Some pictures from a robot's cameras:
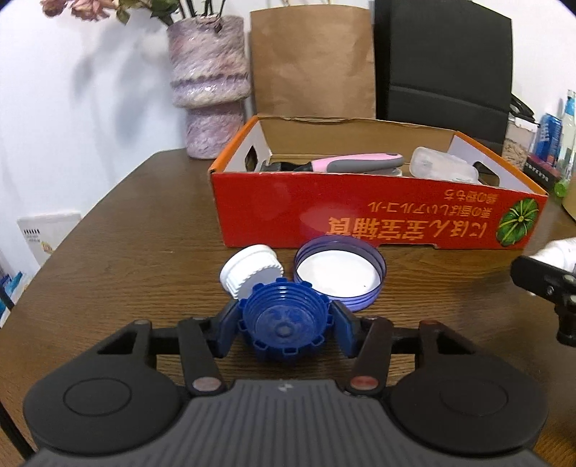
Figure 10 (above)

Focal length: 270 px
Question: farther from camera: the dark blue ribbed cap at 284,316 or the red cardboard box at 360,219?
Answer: the red cardboard box

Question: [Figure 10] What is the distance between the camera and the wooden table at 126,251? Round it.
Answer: around 23 centimetres

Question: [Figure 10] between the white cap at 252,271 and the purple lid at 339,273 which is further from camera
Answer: the purple lid

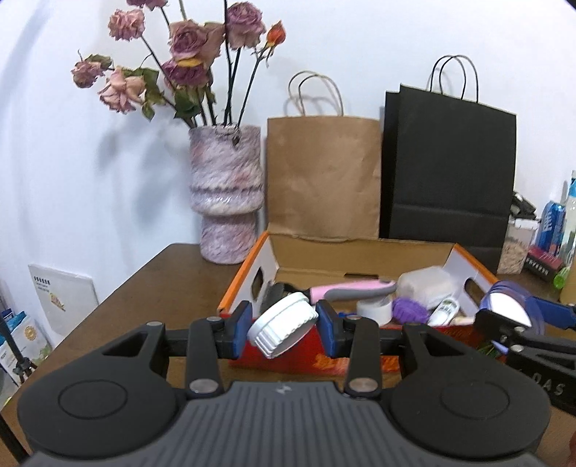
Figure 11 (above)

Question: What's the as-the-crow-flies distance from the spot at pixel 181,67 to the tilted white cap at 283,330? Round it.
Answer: around 35 centimetres

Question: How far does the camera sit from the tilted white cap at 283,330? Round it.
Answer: around 12 centimetres

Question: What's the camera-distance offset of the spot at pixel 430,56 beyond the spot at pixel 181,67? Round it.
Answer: around 13 centimetres

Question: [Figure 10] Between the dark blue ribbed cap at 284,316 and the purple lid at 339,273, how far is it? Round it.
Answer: around 7 centimetres

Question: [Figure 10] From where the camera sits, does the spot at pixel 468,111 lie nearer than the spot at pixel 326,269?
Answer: no

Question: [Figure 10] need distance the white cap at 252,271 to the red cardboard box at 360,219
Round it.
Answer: around 10 centimetres

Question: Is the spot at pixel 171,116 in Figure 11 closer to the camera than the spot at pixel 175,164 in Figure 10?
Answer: no

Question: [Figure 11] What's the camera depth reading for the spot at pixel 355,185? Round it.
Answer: around 46 centimetres

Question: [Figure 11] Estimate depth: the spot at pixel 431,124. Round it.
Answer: around 38 centimetres

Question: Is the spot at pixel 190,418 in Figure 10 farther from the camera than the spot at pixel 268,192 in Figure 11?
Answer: no

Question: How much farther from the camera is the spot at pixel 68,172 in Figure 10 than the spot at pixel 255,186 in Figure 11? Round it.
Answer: 9 centimetres

